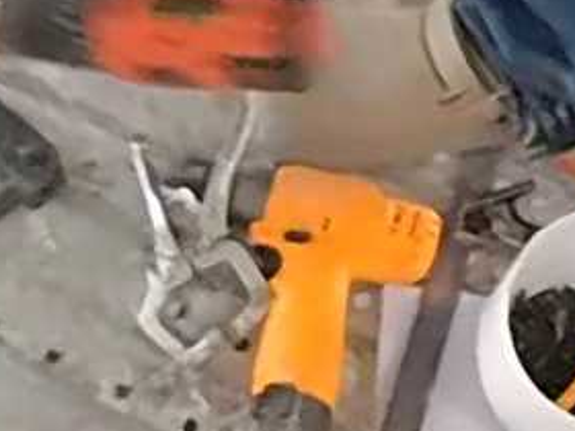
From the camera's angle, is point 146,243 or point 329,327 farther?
point 146,243

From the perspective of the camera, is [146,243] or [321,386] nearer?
[321,386]

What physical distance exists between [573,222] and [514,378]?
0.102 metres

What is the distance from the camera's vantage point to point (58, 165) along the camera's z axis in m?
0.809

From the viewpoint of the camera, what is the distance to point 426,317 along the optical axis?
2.513 ft

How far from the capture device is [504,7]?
741 mm

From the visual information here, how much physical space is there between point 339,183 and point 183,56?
22.9 centimetres

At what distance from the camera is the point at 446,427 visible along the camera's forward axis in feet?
2.587

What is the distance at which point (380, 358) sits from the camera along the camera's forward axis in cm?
78.0

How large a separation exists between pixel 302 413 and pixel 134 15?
25.9cm

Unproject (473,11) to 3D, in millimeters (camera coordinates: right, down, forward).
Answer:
(121, -133, 757)

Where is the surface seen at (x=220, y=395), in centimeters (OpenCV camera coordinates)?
(-4.3, 11.5, 74.8)

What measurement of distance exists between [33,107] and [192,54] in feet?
0.939

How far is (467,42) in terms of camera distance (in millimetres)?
807

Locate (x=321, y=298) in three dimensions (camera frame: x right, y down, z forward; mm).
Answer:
(22, 54, 749)

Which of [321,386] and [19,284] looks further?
[19,284]

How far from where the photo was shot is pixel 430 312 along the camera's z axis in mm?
771

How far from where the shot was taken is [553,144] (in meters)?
0.833

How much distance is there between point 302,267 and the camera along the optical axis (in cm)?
76.0

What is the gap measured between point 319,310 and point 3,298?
0.712ft

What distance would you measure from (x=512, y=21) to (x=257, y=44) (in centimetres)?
22.9
